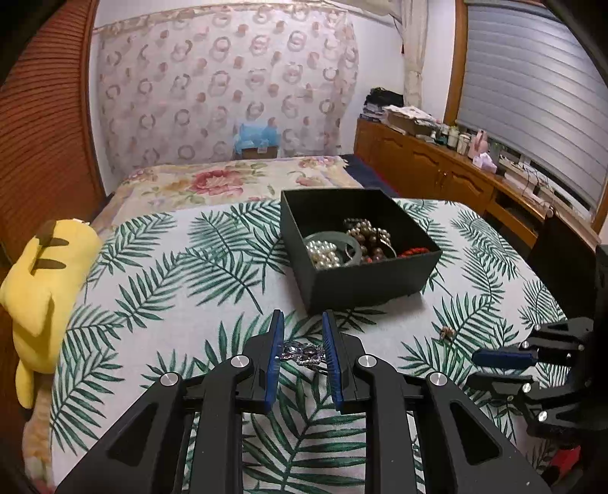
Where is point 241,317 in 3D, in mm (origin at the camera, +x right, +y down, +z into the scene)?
(-53, 50, 192)

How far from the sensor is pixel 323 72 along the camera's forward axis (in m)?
1.578

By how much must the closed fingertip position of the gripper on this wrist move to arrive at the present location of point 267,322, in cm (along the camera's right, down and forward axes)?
(-3.0, 1.9, 5.9)

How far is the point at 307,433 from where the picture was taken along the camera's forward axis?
4.87 inches

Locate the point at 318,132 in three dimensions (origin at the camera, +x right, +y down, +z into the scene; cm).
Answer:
(13.6, -117.4, 195.1)

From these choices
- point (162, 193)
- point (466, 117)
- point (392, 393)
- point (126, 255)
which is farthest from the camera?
point (466, 117)

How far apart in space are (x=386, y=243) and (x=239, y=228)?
0.179 meters

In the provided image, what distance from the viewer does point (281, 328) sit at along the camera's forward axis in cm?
10.9

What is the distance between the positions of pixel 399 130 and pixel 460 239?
166.4cm

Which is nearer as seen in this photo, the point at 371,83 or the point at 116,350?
the point at 116,350

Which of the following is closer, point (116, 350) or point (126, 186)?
point (116, 350)

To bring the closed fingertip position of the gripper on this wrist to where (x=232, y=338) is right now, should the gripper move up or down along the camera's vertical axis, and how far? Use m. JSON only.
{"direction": "down", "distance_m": 0.029}

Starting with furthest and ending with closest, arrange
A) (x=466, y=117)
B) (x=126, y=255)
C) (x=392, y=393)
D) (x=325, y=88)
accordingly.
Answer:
(x=325, y=88) → (x=466, y=117) → (x=126, y=255) → (x=392, y=393)

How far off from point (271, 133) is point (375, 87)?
45.10 inches

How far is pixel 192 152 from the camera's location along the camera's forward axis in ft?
5.642

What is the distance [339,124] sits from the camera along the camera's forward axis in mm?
1951

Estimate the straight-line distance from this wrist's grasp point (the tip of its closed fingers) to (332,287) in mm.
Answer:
53

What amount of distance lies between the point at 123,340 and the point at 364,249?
0.850 ft

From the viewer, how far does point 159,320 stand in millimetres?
176

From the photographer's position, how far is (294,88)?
1.643 m

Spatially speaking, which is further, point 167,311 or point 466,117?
point 466,117

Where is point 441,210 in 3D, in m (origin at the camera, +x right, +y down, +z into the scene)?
(0.263, -0.092, 0.385)

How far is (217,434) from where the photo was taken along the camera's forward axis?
1.78 inches

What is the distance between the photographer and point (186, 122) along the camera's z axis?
153.6 centimetres

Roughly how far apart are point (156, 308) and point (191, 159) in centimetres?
200.8

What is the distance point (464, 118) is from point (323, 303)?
211.3cm

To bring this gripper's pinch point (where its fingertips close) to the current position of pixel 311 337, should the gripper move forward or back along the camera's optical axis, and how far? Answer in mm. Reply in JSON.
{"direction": "forward", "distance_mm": 52}
